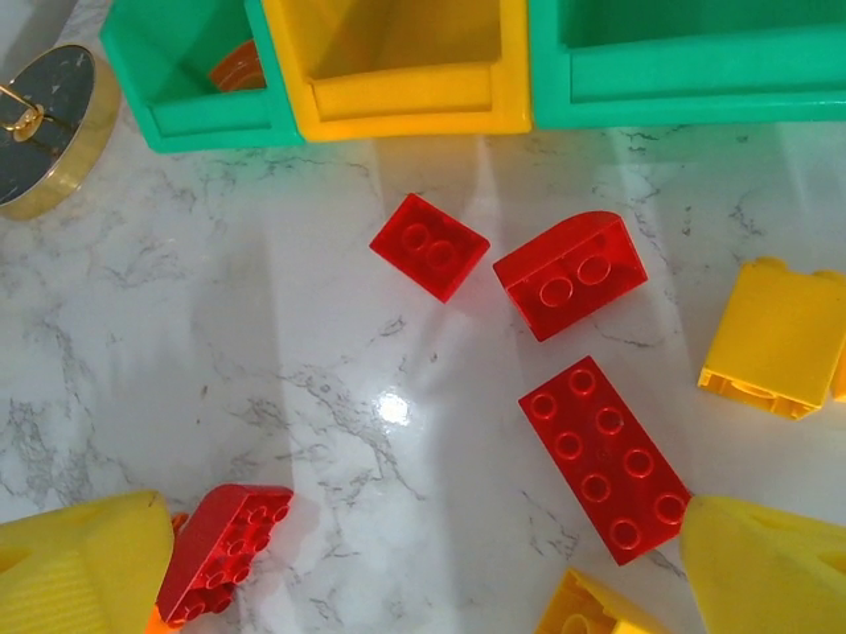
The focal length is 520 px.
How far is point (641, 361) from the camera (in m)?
0.198
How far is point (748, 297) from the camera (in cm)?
16.1
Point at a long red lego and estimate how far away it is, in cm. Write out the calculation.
Position in the image: (604, 457)
Endpoints: (558, 375), (663, 543)
Size in pixels = √((663 - 558)² + (543 - 375)²) = 198 px
True size ≈ 6.3 cm
Distance from the camera = focal length × true size / size in pixels = 520 × 6.3 / 198 = 16.5 cm
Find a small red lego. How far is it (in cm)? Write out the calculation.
Position in the image: (427, 246)
Endpoints: (408, 275), (451, 217)
Size in pixels = √((451 - 408)² + (275 - 217)²) = 72 px
True size ≈ 3.1 cm
Distance from the camera = focal length × true size / size in pixels = 520 × 3.1 / 72 = 22.4 cm
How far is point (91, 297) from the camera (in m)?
0.349
